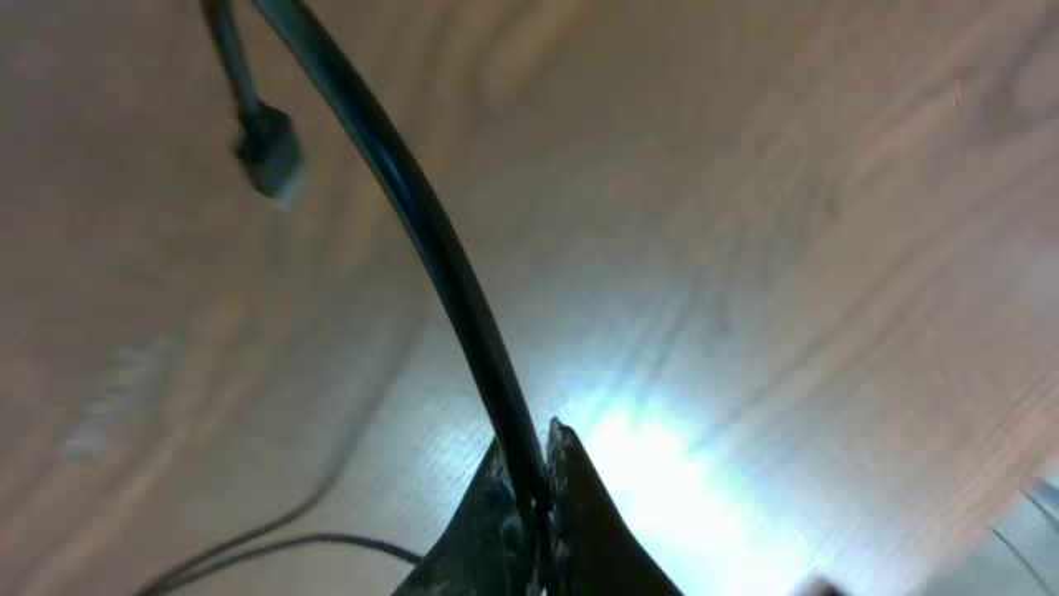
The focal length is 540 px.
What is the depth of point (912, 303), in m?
0.322
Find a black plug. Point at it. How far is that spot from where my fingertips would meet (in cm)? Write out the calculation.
Where the fingertips would meet: pixel (523, 492), depth ≈ 9.5 cm
Black plug: pixel (270, 149), depth ≈ 24.4 cm
Forward = object depth - fingertip depth = 24.4 - 9.5 = 14.9 cm
Right of the fingertips ≈ -11.6 cm
Down from the fingertips ≈ -10.1 cm
Straight-line distance = √(forward² + right² + down²) = √(14.9² + (-11.6)² + (-10.1)²) = 21.4 cm
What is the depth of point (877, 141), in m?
0.293
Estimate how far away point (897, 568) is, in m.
0.374
